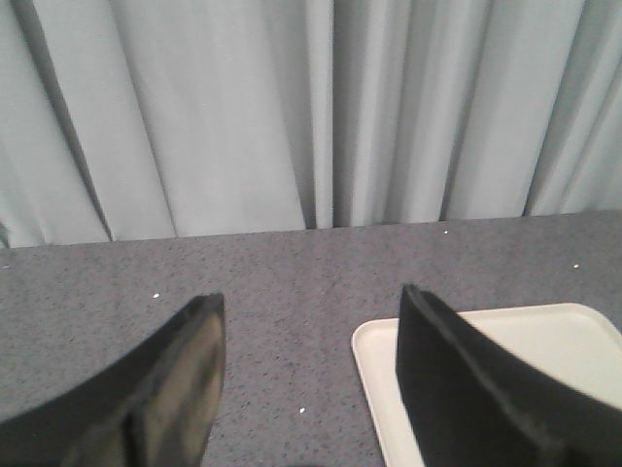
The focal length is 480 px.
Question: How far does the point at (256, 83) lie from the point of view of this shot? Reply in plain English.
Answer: From where the picture was taken, the point at (256, 83) is about 58.6 cm away.

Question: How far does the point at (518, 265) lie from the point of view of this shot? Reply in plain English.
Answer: From where the picture was taken, the point at (518, 265) is about 66.0 cm away.

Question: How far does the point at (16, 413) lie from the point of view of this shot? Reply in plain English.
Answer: From where the picture was taken, the point at (16, 413) is about 46.3 cm away.

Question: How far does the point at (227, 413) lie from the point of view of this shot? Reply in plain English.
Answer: From where the picture was taken, the point at (227, 413) is about 46.8 cm away.

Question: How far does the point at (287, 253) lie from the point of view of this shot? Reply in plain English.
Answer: From where the picture was taken, the point at (287, 253) is about 67.4 cm away.

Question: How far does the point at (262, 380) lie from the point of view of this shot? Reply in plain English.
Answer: From where the picture was taken, the point at (262, 380) is about 49.9 cm away.

